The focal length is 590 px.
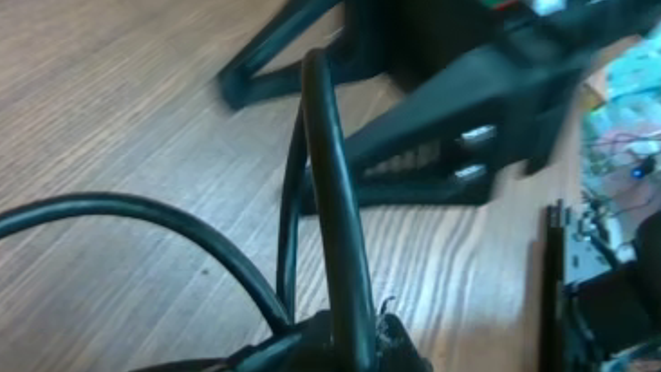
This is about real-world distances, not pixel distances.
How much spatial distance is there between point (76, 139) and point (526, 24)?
0.251 m

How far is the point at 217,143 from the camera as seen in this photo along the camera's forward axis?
1.276 ft

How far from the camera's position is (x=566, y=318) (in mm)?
479

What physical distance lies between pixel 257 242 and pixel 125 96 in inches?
4.77

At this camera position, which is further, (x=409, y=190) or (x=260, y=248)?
(x=260, y=248)

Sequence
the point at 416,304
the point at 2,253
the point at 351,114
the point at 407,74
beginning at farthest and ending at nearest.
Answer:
1. the point at 351,114
2. the point at 416,304
3. the point at 2,253
4. the point at 407,74

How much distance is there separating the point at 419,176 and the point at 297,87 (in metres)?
0.062

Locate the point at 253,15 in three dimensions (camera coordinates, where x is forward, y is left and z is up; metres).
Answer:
(0.480, 0.063, 0.142)

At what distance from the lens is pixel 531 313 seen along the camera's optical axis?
0.507 m

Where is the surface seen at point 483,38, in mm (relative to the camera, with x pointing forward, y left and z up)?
(185, -50, 48)

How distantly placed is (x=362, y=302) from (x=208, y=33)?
388mm

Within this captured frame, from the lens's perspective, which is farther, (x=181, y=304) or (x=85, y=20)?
(x=85, y=20)

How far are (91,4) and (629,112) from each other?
96.69 inches

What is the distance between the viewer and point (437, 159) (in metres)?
0.203

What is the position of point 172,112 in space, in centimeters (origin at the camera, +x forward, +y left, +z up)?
(37.8, 10.1, 4.7)

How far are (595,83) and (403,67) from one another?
0.818m

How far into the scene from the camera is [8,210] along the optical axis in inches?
11.16

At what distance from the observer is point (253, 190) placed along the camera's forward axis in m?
0.387

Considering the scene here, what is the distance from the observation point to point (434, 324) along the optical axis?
427 millimetres

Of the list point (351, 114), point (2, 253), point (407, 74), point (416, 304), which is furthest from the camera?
point (351, 114)

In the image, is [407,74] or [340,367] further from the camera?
[407,74]

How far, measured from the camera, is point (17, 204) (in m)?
0.293

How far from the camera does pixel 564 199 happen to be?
65.4 centimetres
